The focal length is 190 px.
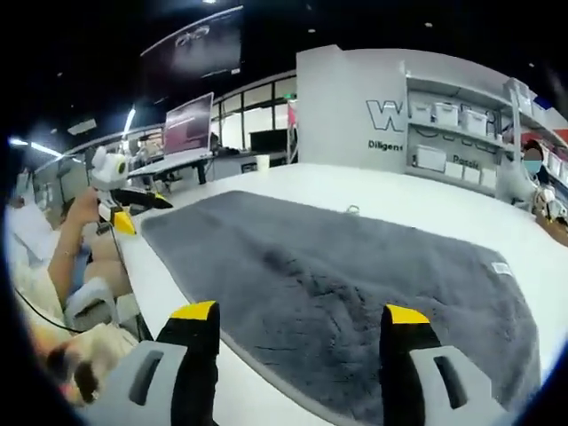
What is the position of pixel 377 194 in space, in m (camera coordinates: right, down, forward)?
(0.252, -0.080, 0.525)

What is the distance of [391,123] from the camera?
215.4 cm

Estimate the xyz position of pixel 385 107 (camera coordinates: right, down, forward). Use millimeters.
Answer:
(1313, -1627, 2106)

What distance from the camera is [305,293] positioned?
18.1 cm

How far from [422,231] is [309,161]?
2.809 meters

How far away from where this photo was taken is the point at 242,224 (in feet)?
1.099

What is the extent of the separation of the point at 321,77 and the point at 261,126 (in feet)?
6.840

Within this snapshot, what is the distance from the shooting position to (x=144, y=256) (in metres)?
0.239

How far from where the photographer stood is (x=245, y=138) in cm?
437.8

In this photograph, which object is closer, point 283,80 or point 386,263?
point 386,263

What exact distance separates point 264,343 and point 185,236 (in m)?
0.251

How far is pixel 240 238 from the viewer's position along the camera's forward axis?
0.943 ft

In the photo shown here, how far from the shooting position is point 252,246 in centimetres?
26.6

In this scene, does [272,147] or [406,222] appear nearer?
[406,222]

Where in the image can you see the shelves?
(461,134)

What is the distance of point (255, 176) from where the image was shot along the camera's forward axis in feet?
2.769

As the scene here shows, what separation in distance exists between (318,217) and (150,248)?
32.3 centimetres

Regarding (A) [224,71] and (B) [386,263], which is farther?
(A) [224,71]
